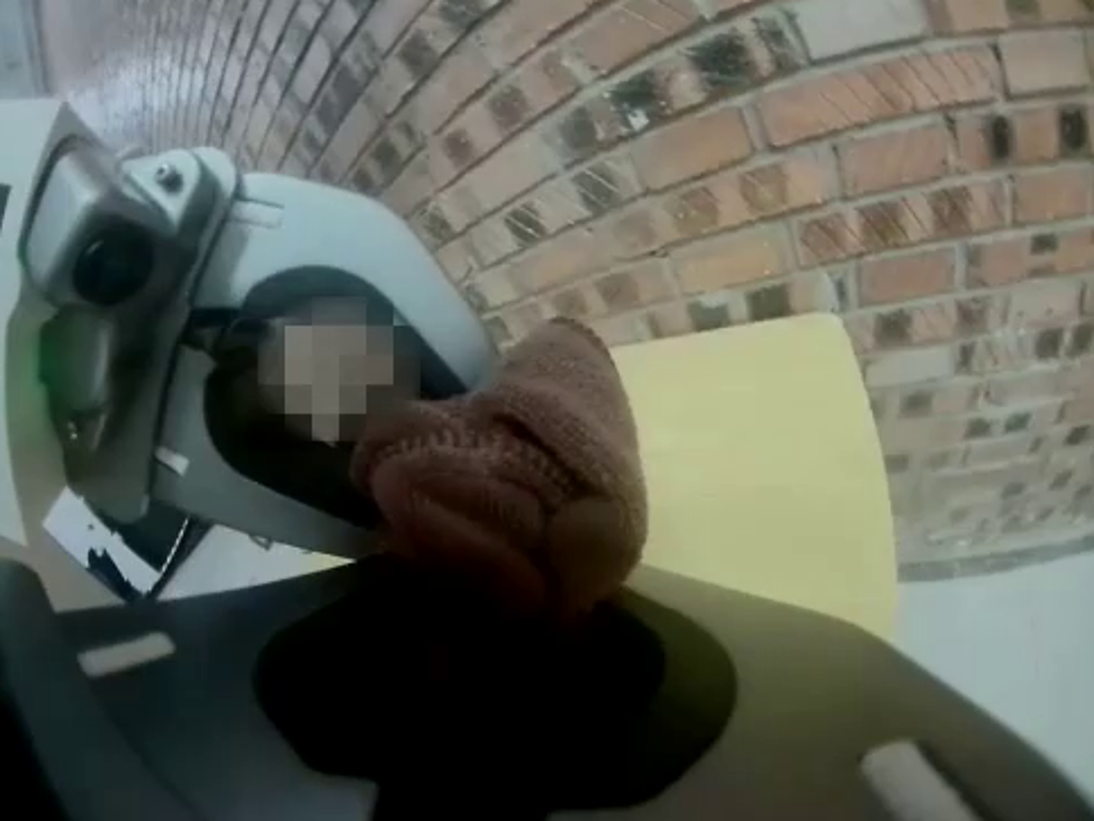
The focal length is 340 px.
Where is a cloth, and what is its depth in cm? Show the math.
Pixel: (514, 457)
Edges: (467, 393), (590, 609)
Size in pixels = √((590 - 467)² + (609 - 393)²) = 249 px
Real size ≈ 6.1 cm
Depth = focal length × real size / size in pixels = 340 × 6.1 / 249 = 8.3 cm
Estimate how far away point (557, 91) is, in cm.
27.7
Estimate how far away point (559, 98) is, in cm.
28.0
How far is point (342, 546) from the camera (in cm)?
9.3
